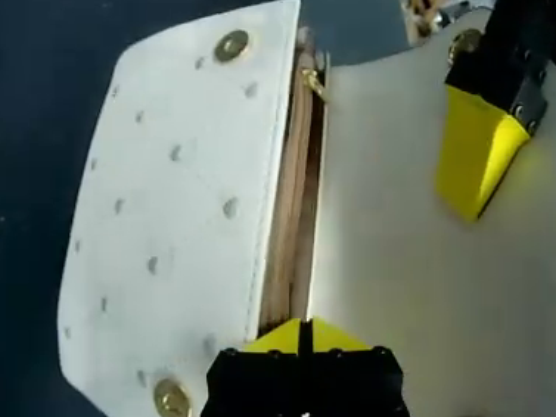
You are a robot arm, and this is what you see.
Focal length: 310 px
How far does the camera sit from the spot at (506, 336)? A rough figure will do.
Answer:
approx. 7 cm
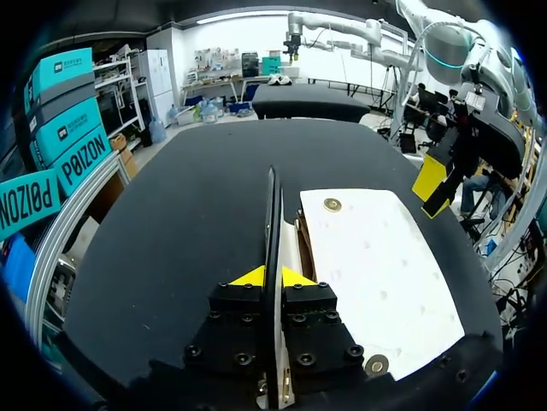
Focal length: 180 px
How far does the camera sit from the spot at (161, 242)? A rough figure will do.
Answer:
approx. 22 cm
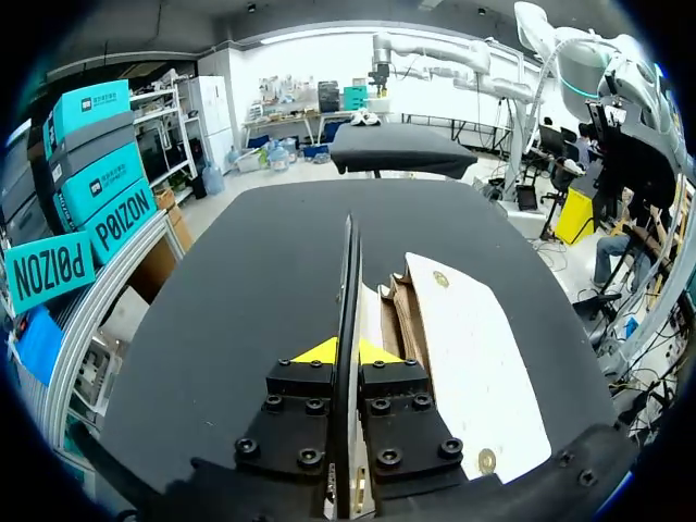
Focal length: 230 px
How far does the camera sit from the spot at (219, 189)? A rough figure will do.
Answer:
approx. 291 cm
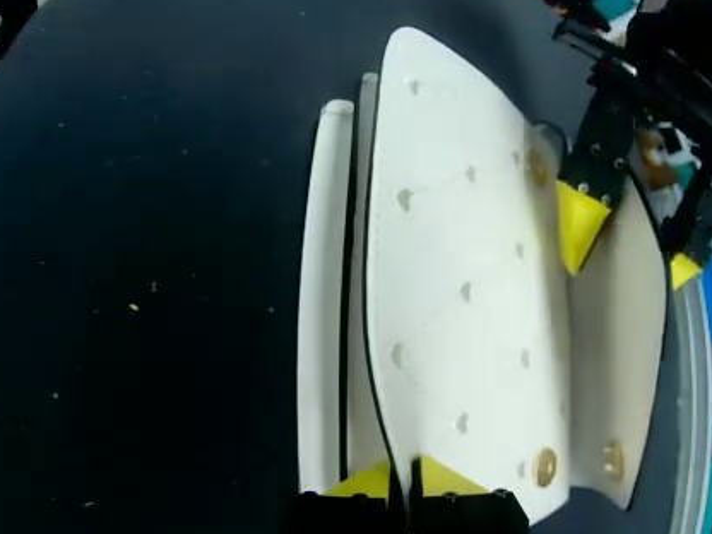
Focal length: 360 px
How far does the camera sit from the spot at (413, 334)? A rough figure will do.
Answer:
approx. 11 cm
